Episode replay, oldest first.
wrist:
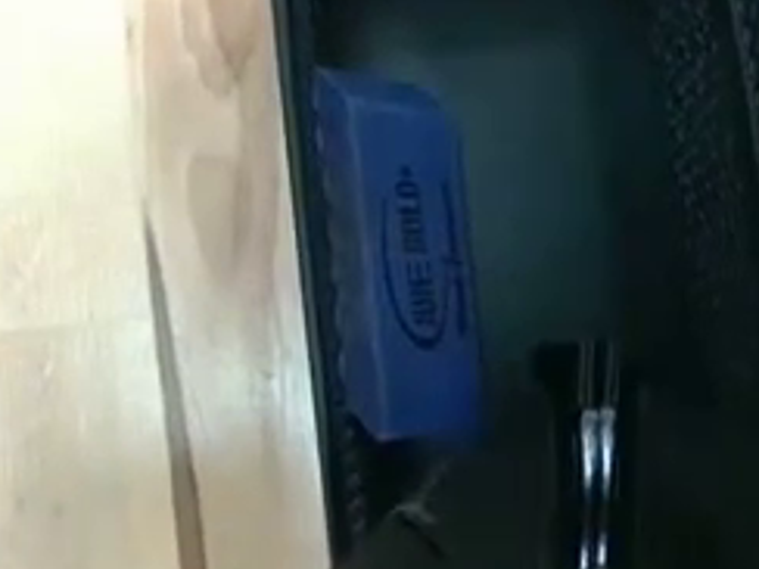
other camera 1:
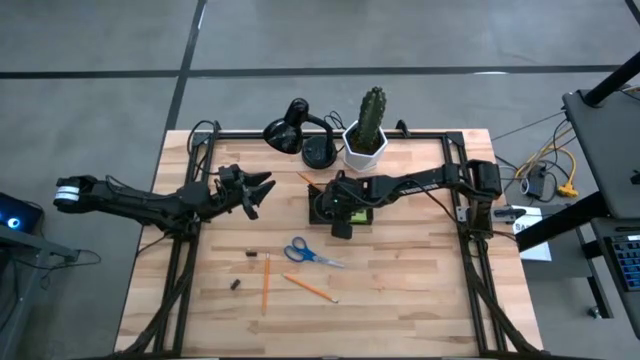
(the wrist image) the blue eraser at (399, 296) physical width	18 mm
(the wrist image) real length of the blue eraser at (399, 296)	47 mm
